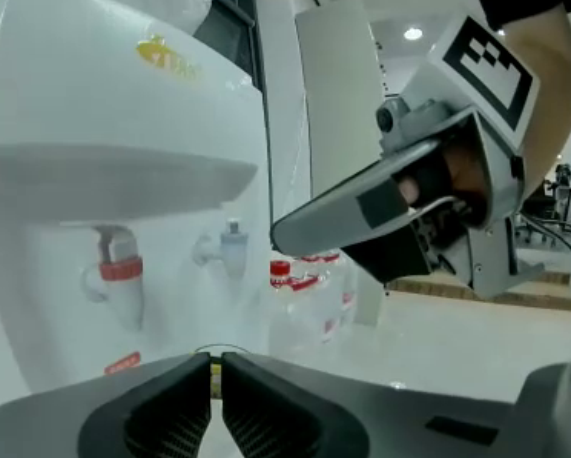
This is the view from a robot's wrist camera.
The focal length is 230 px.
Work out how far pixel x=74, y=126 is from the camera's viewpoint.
Around 9.0 cm.
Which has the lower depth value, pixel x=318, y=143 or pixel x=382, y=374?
Pixel x=382, y=374 sits closer.
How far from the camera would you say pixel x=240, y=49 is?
137.4 cm.
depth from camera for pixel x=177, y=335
Its depth is about 19.9 cm.
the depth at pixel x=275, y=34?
Approximately 135.6 cm.
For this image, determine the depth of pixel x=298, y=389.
Looks like 7.2 cm.
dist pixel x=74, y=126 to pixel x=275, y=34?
Approximately 178.3 cm.
